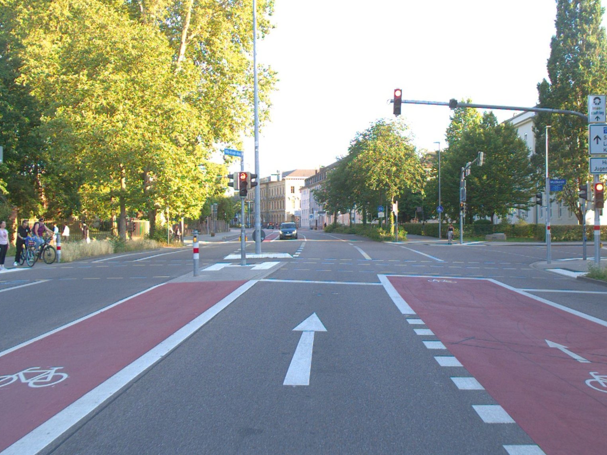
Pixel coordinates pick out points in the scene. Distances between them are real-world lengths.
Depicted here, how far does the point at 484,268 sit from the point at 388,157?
102 feet

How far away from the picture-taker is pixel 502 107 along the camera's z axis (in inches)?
850

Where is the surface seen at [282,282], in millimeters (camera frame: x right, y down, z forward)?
(-545, 1329, 16394)

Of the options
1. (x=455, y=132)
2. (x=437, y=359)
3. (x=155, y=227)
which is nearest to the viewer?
(x=437, y=359)

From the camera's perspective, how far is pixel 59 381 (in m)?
6.36

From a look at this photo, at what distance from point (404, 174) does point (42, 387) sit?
162 ft

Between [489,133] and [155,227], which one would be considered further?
[489,133]

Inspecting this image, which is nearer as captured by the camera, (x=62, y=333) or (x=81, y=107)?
(x=62, y=333)

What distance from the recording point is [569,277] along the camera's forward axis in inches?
832

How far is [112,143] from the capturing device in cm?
3665

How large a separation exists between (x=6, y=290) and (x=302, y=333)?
10.9 meters

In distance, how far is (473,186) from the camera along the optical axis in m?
57.7

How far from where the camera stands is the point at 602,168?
21.1 metres

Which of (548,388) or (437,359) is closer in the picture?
(548,388)

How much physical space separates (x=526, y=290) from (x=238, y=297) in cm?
750

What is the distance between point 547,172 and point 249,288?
40.5 metres

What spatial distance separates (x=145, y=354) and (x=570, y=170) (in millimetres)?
51687

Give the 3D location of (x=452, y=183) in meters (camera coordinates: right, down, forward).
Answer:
(13.96, -3.98, 59.36)

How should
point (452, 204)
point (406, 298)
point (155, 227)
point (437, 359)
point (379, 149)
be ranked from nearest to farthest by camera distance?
point (437, 359) < point (406, 298) < point (155, 227) < point (379, 149) < point (452, 204)

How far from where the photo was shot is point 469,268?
2386 cm

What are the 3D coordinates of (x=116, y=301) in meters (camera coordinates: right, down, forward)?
(-3.80, 1.43, 13.23)

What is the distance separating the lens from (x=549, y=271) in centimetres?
2306

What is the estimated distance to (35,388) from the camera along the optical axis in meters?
6.21
